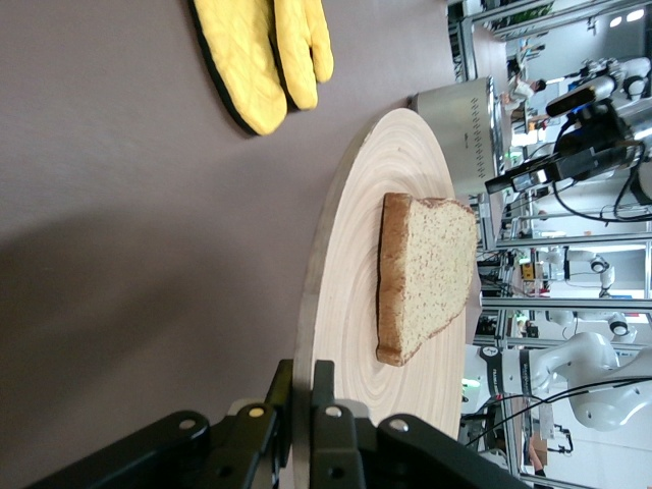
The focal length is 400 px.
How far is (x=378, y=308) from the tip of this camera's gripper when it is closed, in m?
0.106

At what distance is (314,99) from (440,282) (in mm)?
289

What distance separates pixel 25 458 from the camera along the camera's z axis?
0.717 feet

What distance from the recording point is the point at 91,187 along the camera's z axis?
259mm

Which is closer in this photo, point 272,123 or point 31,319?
point 31,319

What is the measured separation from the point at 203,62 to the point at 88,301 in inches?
8.97

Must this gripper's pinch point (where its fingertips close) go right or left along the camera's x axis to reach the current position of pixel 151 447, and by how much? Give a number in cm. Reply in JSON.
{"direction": "left", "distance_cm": 3.5}

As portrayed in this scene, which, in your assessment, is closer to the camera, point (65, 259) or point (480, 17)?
point (65, 259)

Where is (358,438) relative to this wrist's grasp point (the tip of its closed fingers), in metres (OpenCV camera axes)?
(0.019, -0.008, -0.052)

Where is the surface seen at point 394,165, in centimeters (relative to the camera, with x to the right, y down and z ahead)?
(4.1, -5.2, 24.6)

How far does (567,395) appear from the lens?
89.7 cm

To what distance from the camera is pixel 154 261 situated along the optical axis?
0.976 ft

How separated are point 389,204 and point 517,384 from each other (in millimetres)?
908

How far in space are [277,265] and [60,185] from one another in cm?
22.8

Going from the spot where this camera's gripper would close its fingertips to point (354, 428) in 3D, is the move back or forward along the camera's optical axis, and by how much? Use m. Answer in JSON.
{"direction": "back", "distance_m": 0.054}

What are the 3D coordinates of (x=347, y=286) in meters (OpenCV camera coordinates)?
(0.010, 0.021, 0.217)

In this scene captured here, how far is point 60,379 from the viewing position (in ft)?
0.773

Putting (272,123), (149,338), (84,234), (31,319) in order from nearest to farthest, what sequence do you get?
(31,319)
(84,234)
(149,338)
(272,123)

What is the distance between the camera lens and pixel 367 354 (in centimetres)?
24.8

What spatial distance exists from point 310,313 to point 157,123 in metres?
0.237

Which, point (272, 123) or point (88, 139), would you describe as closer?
point (88, 139)

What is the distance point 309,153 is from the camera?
506 millimetres

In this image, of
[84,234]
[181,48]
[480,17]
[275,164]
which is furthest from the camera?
[480,17]

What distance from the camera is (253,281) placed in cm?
39.6

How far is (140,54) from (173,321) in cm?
20.6

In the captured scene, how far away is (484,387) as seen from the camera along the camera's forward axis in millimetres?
988

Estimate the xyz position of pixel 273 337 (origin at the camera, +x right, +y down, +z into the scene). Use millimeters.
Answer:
(-59, 94, 419)
